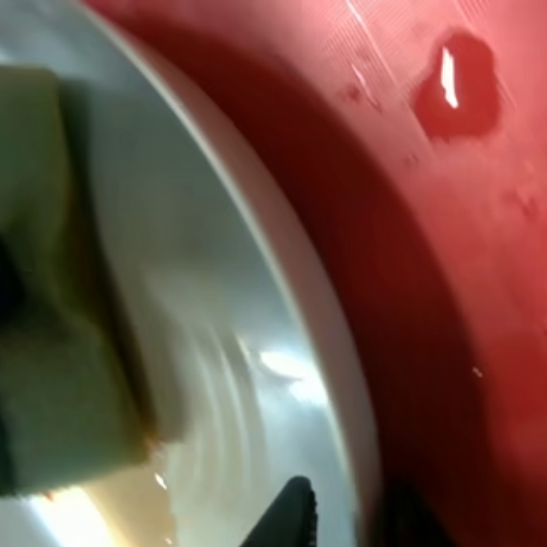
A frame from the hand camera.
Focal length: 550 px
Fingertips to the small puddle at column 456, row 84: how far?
69 millimeters
